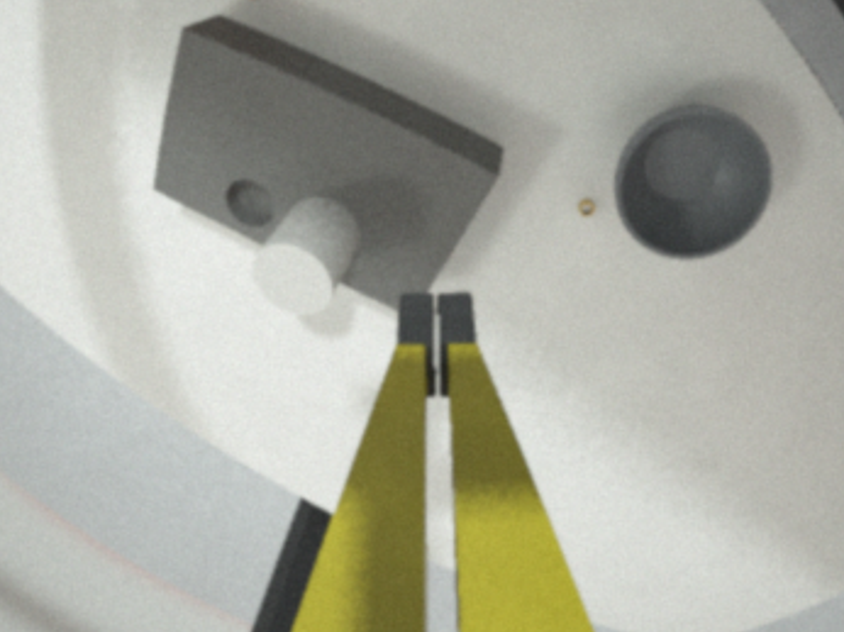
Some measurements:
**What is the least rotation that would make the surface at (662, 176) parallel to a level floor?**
Approx. 2 degrees

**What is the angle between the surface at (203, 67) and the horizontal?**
Approx. 0 degrees

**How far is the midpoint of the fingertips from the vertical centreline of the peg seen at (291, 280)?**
Approx. 11.3cm

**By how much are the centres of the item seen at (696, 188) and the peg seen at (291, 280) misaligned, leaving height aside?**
Approx. 21.3cm

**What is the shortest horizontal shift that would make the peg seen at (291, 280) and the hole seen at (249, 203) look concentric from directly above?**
Approx. 4.9cm

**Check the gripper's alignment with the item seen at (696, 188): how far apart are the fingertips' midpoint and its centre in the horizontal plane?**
Approx. 11.8cm

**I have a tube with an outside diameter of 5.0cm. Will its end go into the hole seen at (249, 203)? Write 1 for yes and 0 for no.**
0

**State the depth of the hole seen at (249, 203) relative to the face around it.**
Approx. 1.3cm

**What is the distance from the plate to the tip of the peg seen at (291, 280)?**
Approx. 5.0cm

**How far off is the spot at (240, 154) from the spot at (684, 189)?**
Approx. 26.2cm

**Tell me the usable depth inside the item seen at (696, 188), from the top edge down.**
Approx. 3.1cm

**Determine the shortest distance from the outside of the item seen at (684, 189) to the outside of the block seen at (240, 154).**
Approx. 6.1cm

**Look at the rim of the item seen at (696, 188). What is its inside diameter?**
Approx. 8.5cm

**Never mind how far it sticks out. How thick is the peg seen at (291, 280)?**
Approx. 4.6cm

